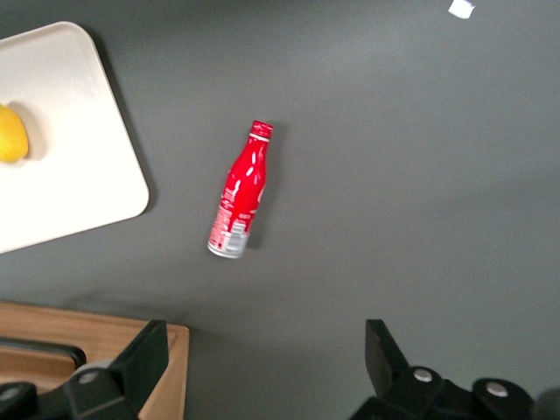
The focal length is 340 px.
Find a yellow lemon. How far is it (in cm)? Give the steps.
Location: (14, 144)
Opposite edges: (14, 112), (14, 162)
Span in pixels = 162 - 112 = 50 px
True span ≈ 6.7 cm
Depth = focal length · true span / span in pixels = 340 · 6.7 / 50 = 45.6 cm
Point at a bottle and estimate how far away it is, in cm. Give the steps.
Location: (246, 179)
Opposite edges: (222, 255), (264, 123)
Span in pixels = √((264 - 222)² + (255 - 123)²) = 139 px
True span ≈ 18.5 cm
Depth = focal length · true span / span in pixels = 340 · 18.5 / 139 = 45.3 cm
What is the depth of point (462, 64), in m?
0.450
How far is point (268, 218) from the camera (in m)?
0.496
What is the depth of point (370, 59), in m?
0.449
